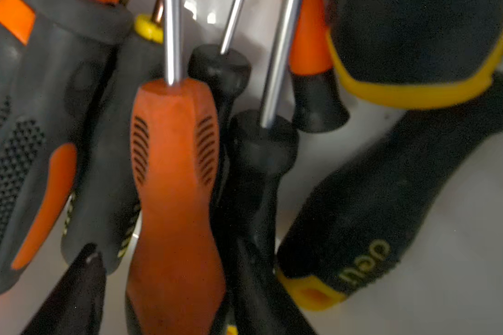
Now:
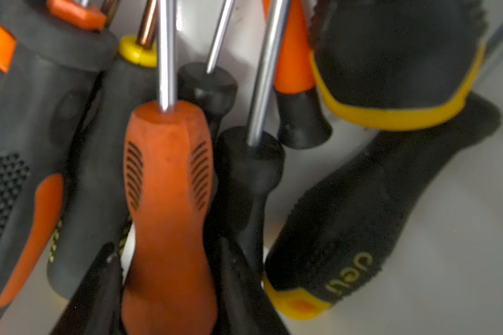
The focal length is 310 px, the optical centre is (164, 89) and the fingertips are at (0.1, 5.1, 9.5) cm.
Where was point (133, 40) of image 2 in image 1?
[148, 17]
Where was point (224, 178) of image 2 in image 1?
[235, 160]
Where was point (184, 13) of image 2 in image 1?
[199, 1]
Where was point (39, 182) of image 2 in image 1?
[54, 149]
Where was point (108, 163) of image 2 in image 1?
[119, 137]
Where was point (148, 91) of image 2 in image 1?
[159, 66]
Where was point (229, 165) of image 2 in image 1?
[240, 146]
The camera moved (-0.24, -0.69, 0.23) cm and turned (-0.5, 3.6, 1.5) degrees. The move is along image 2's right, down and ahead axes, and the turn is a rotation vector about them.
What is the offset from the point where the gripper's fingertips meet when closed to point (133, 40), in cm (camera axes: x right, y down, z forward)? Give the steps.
In image 1: (148, 17)
Lens distortion: small, but non-square pixels can throw off triangulation
Depth ≈ 8.4 cm
Right of the camera = (x - centre x) · depth / focal length = (133 - 164) · 8.4 / 310 = -0.8 cm
Down from the camera = (y - centre y) · depth / focal length = (40 - 89) · 8.4 / 310 = -1.3 cm
Offset = (right, down, depth) - fingertips = (-0.8, -1.3, 8.4) - (0.1, 5.1, 9.5) = (-0.9, -6.4, -1.1) cm
Between the fingers? no
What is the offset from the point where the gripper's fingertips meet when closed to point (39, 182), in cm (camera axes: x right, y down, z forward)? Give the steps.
In image 1: (54, 149)
Lens distortion: small
Without the rotation = (54, 149) rotated by (0.5, -3.6, -1.5) degrees = (33, 151)
Disparity in y = 151 - 182 = -31 px
Pixels from centre = 151 - 89 = 62 px
Depth = (focal length · move down - pixels from centre · move ahead) / disparity = (310 · (-0.69) - 62 · 0.23) / (-31) = (-213.9 - 14.26) / (-31) = -228.16 / (-31) = 7.4 cm
Right of the camera = (x - centre x) · depth / focal length = (39 - 164) · 7.4 / 310 = -3.0 cm
Down from the camera = (y - centre y) · depth / focal length = (182 - 89) · 7.4 / 310 = 2.2 cm
Offset = (right, down, depth) - fingertips = (-3.0, 2.2, 7.4) - (0.1, 5.1, 9.5) = (-3.1, -2.9, -2.1) cm
Between the fingers? no
